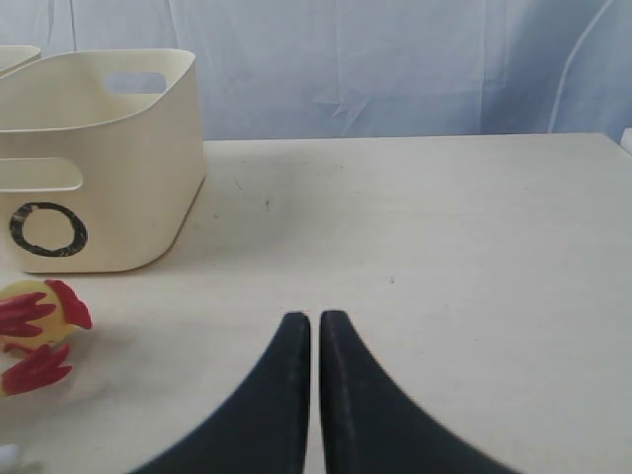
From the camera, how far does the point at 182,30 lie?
0.74 m

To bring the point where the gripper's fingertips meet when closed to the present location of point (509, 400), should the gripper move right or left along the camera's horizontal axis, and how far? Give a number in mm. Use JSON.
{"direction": "right", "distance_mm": 125}

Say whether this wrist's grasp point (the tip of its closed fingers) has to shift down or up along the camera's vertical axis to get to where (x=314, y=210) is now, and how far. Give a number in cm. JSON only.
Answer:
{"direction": "up", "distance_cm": 3.8}

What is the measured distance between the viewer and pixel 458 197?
0.53 m

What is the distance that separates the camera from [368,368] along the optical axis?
8.9 cm

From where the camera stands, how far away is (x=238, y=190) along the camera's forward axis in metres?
0.56

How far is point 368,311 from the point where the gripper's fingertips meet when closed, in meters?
0.27

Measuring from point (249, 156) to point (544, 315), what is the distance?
1.314 feet

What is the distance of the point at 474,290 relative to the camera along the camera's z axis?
0.40 metres

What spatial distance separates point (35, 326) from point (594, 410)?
367 millimetres

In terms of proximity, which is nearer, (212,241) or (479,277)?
(479,277)

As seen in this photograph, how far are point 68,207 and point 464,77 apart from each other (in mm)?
557

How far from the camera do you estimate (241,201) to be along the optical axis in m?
0.54

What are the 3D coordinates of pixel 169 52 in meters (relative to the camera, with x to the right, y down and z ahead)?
(-0.166, -0.187, 0.560)

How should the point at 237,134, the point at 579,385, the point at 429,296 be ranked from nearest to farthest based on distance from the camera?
the point at 579,385, the point at 429,296, the point at 237,134

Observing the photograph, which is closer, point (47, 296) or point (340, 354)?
point (340, 354)

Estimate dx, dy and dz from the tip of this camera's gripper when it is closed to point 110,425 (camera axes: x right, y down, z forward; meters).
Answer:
(-0.128, 0.099, 0.189)

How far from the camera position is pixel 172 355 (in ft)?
1.17

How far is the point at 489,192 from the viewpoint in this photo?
53.5 cm

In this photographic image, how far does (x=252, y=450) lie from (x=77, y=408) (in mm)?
310

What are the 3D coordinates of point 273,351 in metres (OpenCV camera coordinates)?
(-0.008, 0.027, 0.096)

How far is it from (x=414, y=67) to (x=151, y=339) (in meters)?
0.53

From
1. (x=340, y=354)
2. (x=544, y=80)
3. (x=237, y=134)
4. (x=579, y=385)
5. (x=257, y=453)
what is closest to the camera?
(x=257, y=453)

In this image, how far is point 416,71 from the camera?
0.71 m

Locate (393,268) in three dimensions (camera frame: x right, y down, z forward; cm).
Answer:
(7.0, 4.6, 42.9)

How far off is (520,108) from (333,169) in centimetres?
32.5

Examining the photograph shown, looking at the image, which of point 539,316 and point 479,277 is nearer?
point 539,316
